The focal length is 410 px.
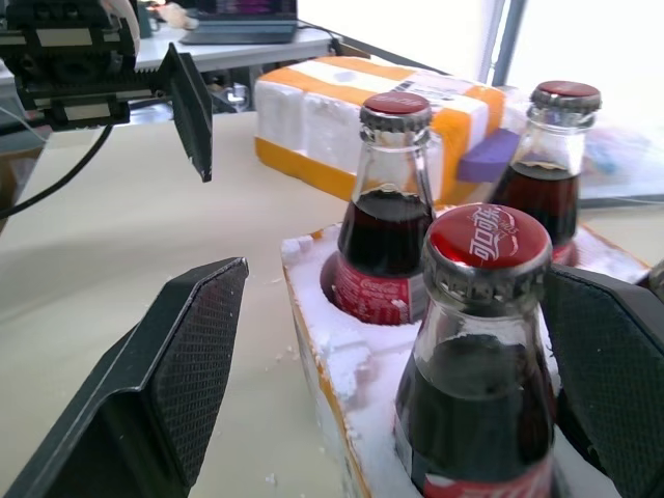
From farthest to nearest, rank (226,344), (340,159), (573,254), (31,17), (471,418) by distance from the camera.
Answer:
(340,159), (573,254), (31,17), (471,418), (226,344)

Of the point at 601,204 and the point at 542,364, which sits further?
the point at 601,204

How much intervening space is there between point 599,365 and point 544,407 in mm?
46

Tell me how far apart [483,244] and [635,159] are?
0.533 metres

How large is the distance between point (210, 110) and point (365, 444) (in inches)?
6.29

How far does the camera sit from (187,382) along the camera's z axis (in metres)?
0.066

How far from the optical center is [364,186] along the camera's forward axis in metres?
0.181

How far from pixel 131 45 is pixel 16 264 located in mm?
287

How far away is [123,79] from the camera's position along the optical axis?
19.2 cm

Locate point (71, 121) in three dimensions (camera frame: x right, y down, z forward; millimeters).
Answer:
(-121, -60, 190)

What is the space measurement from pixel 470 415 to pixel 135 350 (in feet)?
0.286

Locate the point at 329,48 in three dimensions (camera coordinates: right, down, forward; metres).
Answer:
(0.004, -0.667, 1.354)

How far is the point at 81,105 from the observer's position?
0.189 metres

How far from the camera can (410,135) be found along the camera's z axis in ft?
0.545

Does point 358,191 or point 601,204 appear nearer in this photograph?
point 358,191

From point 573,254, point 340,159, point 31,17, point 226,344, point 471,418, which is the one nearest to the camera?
point 226,344

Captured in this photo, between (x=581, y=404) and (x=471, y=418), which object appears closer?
(x=581, y=404)

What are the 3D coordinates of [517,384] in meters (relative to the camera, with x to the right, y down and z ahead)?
(0.049, 0.035, 0.105)

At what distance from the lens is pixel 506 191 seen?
210 mm

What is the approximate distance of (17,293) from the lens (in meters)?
0.341

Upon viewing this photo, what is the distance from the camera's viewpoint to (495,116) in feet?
1.508

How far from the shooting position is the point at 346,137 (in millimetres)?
415

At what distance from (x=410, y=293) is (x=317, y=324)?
0.046 meters
